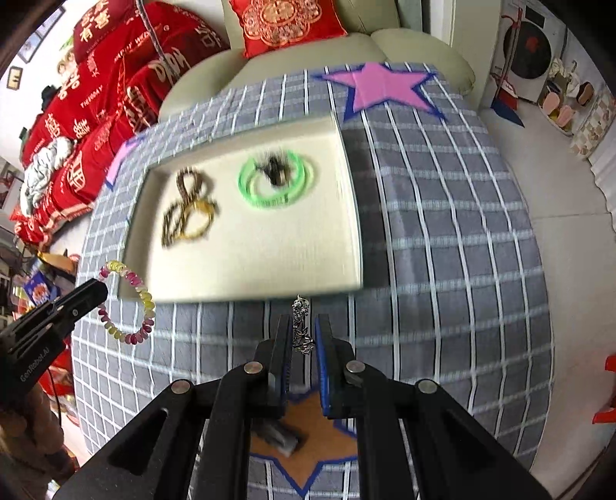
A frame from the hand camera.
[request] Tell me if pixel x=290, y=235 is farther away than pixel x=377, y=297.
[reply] Yes.
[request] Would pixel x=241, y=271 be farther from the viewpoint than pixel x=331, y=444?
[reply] Yes.
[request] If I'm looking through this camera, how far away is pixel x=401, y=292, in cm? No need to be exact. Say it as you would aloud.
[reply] Twenty centimetres.
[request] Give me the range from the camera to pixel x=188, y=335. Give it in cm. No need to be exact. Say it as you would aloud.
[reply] Twenty-three centimetres.
